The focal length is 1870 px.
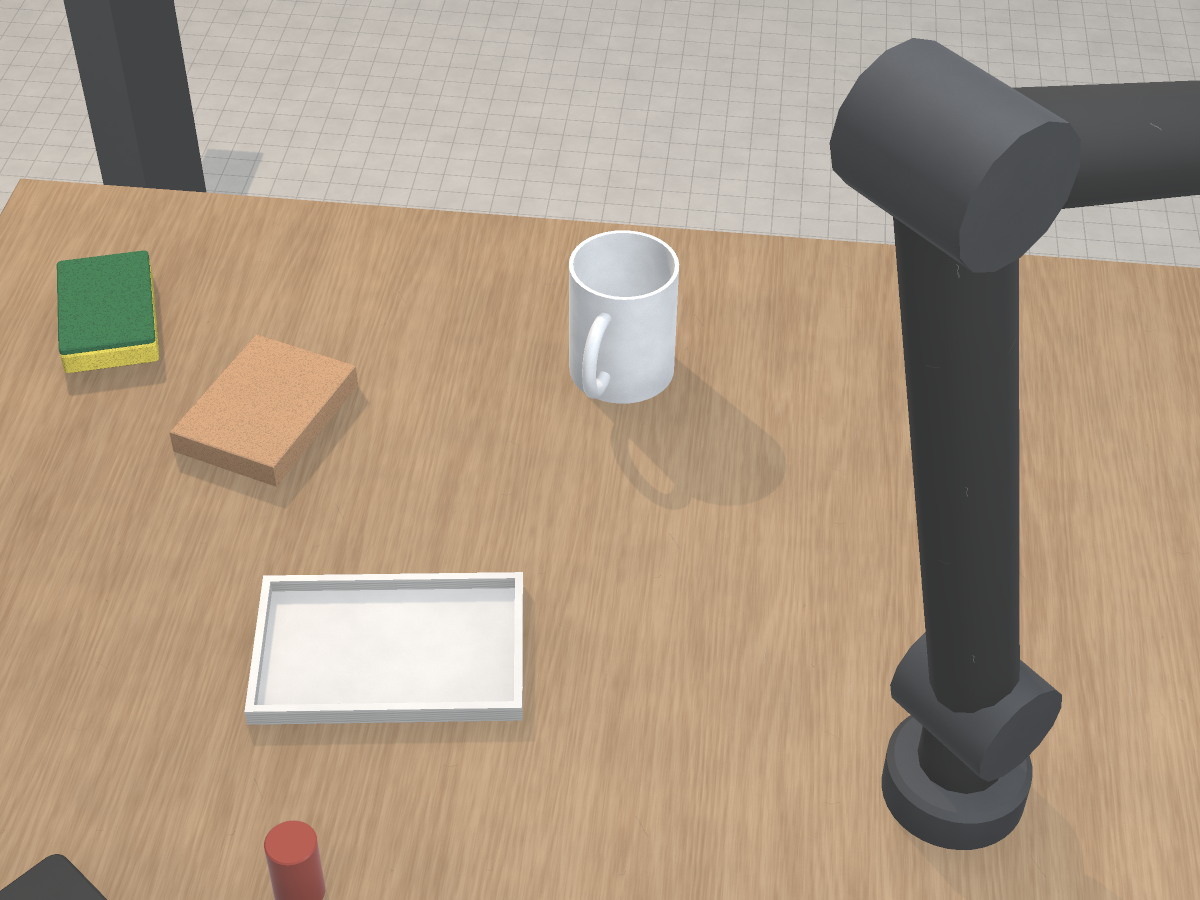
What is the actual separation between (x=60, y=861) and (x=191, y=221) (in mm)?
613

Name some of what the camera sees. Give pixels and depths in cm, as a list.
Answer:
- mug (622, 329): 131.5 cm
- cylinder (294, 862): 102.5 cm

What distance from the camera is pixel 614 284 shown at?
4.536 feet

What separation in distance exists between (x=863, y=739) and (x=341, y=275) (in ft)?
1.892

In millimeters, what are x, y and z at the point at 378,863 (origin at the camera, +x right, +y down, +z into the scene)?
(-128, 240, 1084)

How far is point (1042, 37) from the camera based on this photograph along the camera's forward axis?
11.408 feet

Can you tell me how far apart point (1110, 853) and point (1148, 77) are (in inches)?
100.84

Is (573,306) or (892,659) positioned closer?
(892,659)

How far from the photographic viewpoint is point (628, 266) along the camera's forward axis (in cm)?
137.1

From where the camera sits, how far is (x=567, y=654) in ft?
3.926

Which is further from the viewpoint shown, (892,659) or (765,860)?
(892,659)

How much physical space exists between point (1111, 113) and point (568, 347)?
27.61 inches

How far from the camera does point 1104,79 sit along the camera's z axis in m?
3.379

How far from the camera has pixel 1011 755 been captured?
3.429 ft

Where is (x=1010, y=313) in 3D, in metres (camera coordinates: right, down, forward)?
(0.170, -0.056, 0.774)

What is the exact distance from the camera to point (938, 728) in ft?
3.415

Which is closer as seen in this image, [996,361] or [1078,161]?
[1078,161]

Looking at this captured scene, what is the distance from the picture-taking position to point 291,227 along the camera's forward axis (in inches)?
59.46
